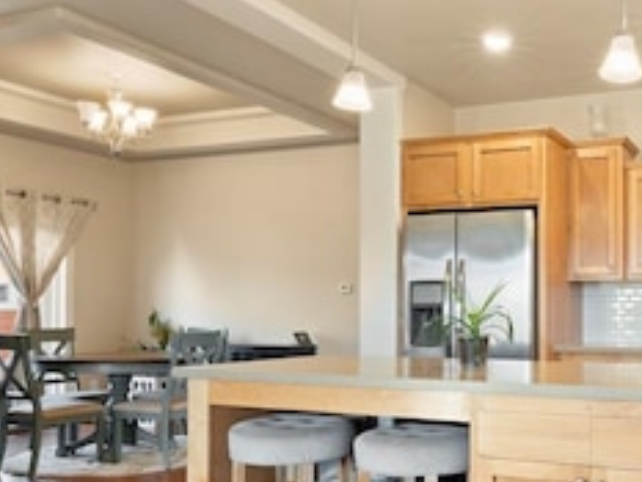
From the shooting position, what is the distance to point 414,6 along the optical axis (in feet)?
13.0

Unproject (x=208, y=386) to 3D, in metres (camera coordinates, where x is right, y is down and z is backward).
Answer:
(-0.39, 0.58, -3.04)

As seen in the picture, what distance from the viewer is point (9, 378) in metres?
5.67

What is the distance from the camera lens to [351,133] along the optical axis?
21.9 ft

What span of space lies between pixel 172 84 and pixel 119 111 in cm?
49

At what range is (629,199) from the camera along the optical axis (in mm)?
4561

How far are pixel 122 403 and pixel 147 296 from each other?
8.79 ft

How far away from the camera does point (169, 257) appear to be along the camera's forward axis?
826 centimetres

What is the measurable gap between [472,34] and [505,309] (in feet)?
5.32

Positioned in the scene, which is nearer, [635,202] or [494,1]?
[494,1]

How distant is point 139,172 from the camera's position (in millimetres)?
8577

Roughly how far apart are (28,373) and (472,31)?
3664 millimetres

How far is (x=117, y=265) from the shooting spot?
8391 millimetres

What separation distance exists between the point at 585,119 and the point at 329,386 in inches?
134

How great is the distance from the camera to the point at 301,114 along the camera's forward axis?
6085mm

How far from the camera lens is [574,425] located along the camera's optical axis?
2088 millimetres

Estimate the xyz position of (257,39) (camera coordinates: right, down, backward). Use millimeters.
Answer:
(-272, -1094, -4470)

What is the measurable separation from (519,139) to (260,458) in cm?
271

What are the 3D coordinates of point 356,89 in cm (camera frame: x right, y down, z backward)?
(19, -64, -329)
